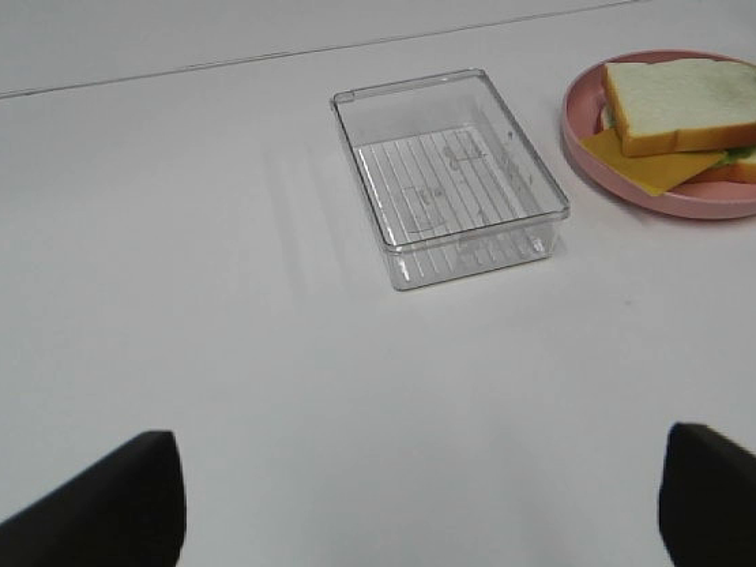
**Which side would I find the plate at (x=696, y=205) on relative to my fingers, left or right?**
From what I can see, right.

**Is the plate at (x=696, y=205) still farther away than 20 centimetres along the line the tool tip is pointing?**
yes

